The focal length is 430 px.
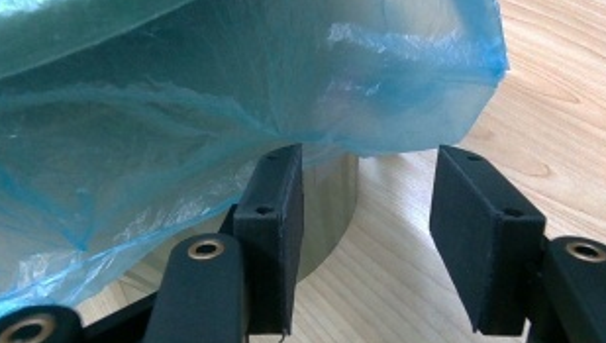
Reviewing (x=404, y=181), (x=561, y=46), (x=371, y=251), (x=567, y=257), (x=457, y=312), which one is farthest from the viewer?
(x=561, y=46)

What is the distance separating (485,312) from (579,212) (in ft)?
0.640

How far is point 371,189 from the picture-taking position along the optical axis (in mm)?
265

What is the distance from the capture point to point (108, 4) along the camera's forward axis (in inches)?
2.70

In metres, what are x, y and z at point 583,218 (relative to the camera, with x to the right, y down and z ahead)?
(0.157, 0.026, 0.229)

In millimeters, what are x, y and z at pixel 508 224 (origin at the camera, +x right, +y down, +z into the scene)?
(36, 9, 73)

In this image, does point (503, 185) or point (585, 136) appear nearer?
point (503, 185)

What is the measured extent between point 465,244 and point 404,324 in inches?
5.68

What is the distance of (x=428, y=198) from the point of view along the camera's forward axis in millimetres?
254

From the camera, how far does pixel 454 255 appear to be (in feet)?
0.310

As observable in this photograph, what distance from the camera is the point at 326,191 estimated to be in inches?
8.49

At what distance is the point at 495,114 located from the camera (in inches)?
11.01

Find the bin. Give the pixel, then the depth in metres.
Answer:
(328,212), 0.226 metres

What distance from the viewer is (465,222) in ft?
0.287

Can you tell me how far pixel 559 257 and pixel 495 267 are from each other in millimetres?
12

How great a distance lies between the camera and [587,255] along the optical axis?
6.8cm

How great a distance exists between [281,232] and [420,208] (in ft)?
0.631

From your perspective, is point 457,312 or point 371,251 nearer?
point 457,312
